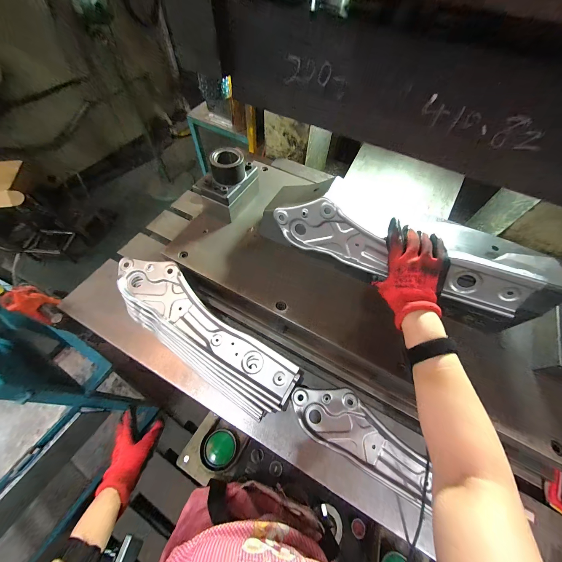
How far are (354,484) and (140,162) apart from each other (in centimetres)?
274.4

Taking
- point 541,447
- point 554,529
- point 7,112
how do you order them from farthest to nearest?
point 7,112, point 554,529, point 541,447

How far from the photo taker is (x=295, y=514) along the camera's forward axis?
45.1 centimetres

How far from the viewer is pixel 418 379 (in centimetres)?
32.8

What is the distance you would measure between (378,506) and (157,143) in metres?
2.947

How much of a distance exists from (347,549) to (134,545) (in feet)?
1.358

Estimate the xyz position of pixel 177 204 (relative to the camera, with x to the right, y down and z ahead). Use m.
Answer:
(-0.322, -0.239, 0.741)

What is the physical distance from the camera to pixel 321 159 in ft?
3.460

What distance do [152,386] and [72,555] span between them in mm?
1015

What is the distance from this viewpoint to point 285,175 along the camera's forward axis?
2.248 ft

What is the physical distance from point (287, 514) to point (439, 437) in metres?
0.341

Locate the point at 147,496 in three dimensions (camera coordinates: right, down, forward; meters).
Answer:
(-0.607, 0.979, 1.084)

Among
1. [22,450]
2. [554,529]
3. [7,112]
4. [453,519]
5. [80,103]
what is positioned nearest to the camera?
[453,519]

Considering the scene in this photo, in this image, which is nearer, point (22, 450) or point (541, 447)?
point (541, 447)

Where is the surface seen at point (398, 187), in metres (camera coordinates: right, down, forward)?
(0.505, -0.400, 1.021)

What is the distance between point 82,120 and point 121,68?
0.569 metres

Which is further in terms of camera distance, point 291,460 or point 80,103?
point 80,103

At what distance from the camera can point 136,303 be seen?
1.598 ft

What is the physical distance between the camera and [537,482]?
0.451 m

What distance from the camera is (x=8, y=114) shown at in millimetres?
1679

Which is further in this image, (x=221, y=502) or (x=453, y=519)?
(x=221, y=502)

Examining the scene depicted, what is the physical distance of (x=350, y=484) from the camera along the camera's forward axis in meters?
0.450

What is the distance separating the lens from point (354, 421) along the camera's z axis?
469 millimetres
